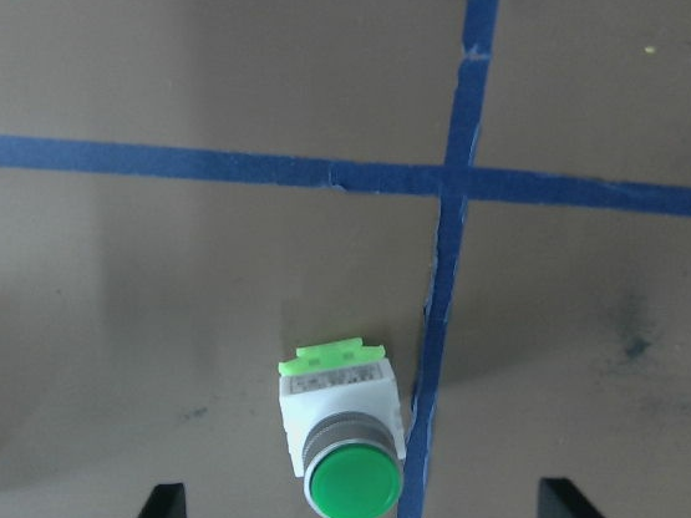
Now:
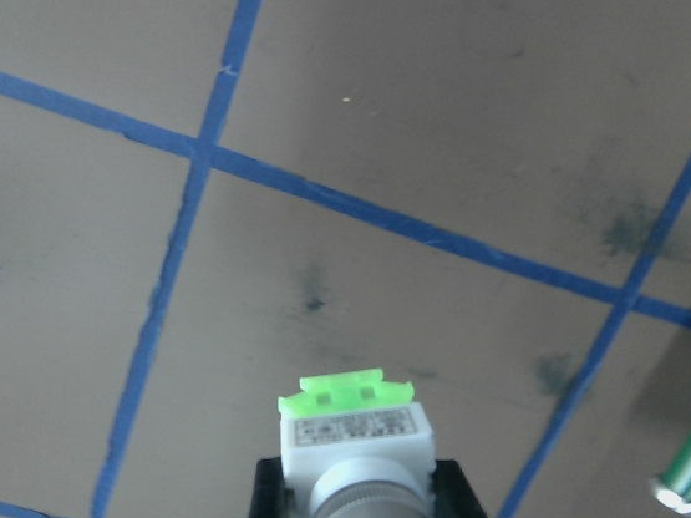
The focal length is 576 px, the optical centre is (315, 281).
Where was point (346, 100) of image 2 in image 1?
[650, 50]
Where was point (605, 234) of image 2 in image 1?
out of view
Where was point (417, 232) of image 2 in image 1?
out of view
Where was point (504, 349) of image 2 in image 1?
out of view
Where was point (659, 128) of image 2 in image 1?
out of view
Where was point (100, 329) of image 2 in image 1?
hidden
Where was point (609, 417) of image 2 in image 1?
out of view
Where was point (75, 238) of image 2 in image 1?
[299, 345]
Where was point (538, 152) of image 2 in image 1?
out of view
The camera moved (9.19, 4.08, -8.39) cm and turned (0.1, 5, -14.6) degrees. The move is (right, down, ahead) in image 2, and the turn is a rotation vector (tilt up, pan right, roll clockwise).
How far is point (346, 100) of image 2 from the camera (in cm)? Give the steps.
Match in image 1: (650, 50)
Lens distortion: small
Corrected for the turn = (650, 50) rotated by (-0.1, -5, 14.6) degrees = (630, 144)
Shift in x = 630 − 346 = 284 px
Pixels from centre = 630 − 315 = 315 px
Depth = (focal length × move right − pixels from centre × move ahead) / shift = (576 × 9.19 − 315 × (-8.39)) / 284 = (5293.44 − (-2642.85)) / 284 = 7936.29 / 284 = 27.9 cm
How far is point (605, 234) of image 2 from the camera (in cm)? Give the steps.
Match in image 1: out of view, so can't triangulate
Depth ≈ 30.8 cm
